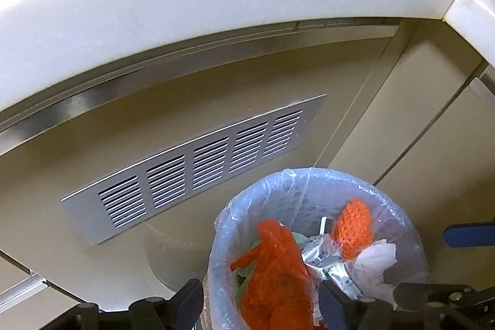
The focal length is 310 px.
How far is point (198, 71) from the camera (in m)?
0.15
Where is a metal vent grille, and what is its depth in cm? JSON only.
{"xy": [196, 167], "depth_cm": 23.7}
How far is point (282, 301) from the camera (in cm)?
29.3
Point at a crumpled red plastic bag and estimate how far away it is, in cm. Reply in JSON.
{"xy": [279, 292], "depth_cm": 29.6}
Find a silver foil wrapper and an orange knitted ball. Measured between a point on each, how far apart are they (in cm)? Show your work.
Silver foil wrapper: pixel (333, 267), depth ≈ 32.9 cm
Orange knitted ball: pixel (355, 230), depth ≈ 34.4 cm
Offset in the image plane ≈ 4.9 cm
Depth offset = 34.4 - 32.9 = 1.5 cm
Straight-line distance = sqrt(offset in the image plane^2 + depth offset^2) = sqrt(4.9^2 + 1.5^2) = 5.1 cm
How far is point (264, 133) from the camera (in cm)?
25.4
